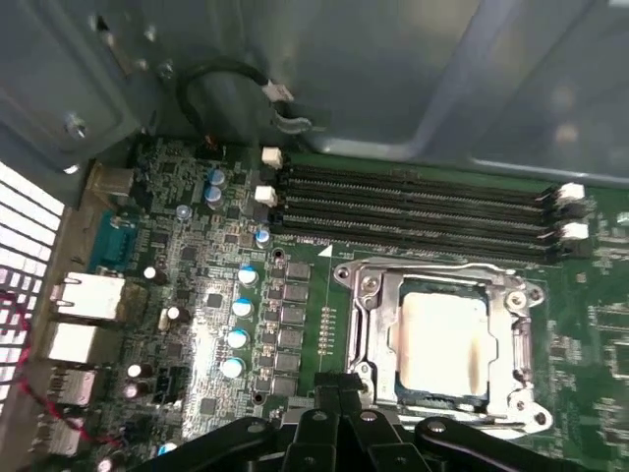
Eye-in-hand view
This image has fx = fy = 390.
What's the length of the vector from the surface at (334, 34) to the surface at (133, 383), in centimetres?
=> Close to 15.9 centimetres.
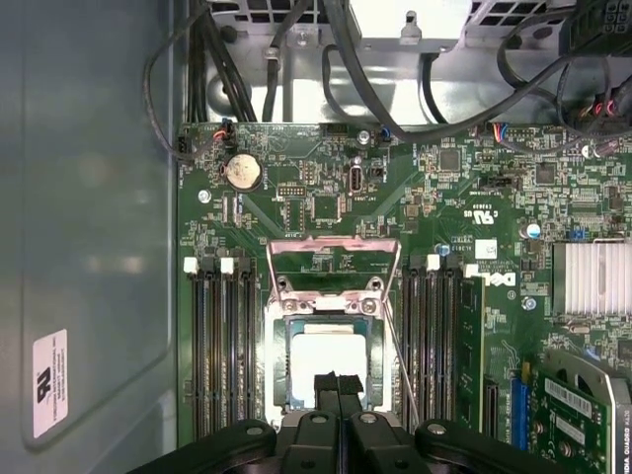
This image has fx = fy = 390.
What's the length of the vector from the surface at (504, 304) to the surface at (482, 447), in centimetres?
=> Close to 15.7 centimetres.
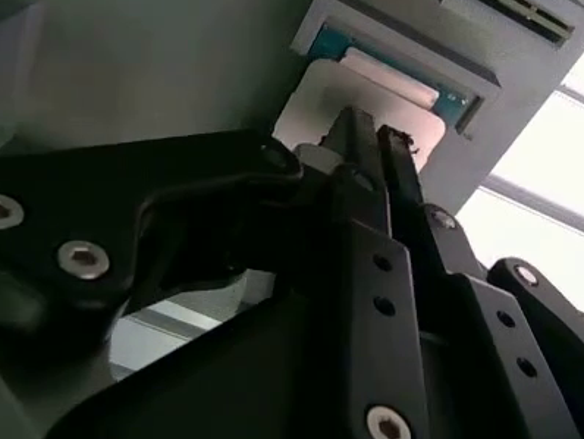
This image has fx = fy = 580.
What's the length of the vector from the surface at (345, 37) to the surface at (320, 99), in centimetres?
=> Close to 1.8 centimetres.
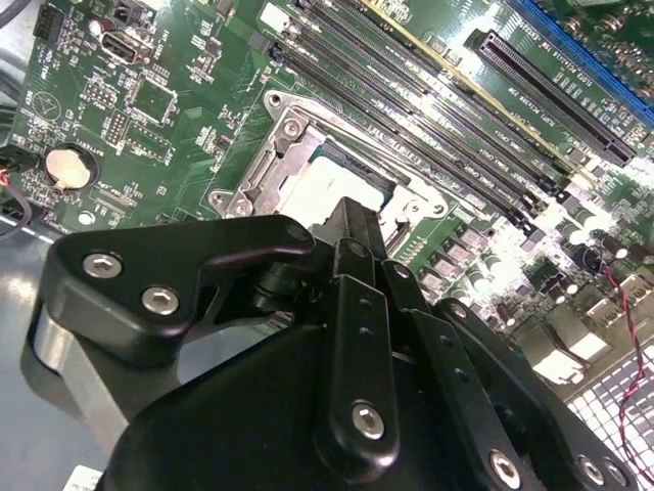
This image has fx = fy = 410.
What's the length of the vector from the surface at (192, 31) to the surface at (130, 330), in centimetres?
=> Close to 14.7 centimetres.
